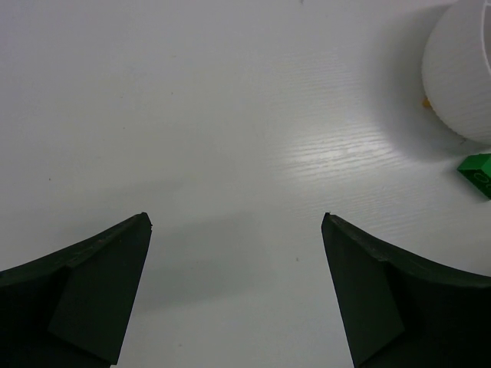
Would the gripper still be short of the green brick near (474, 168) after advancing 20 centimeters in the direction it points?
=> No.
How far do the fingertips need to slide left or right to match up with the green brick near (474, 168)?
=> The lateral offset of the green brick near (474, 168) from the gripper fingertips is 21.8 centimeters to the right.
